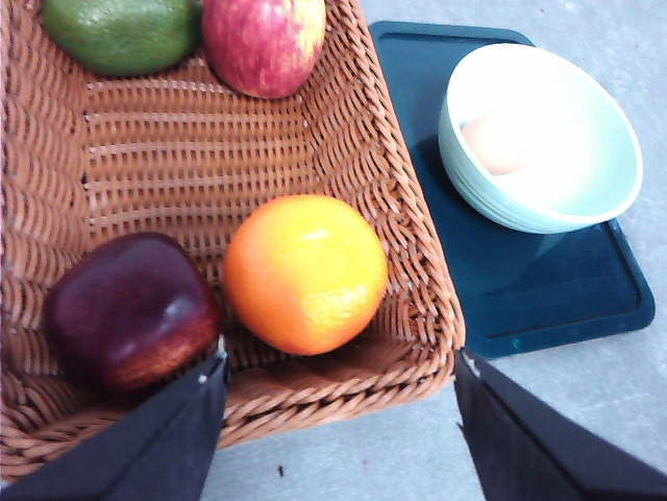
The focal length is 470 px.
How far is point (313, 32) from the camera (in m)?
0.27
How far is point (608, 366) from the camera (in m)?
0.31
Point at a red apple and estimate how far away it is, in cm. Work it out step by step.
Pixel: (263, 41)
Endpoints: (205, 49), (321, 49)
Size in pixels = 321 - 205 = 116 px
True size: about 6.7 cm
Distance = focal length * true size / size in pixels = 470 * 6.7 / 116 = 27.1 cm
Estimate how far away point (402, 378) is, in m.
0.20
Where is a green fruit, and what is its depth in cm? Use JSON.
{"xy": [122, 30], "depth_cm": 25.1}
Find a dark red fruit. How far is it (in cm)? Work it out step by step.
Pixel: (130, 310)
Endpoints: (85, 256), (168, 374)
Size in pixels = sqrt((168 - 85)^2 + (374 - 256)^2) = 144 px
True size: about 5.7 cm
Distance = focal length * true size / size in pixels = 470 * 5.7 / 144 = 18.6 cm
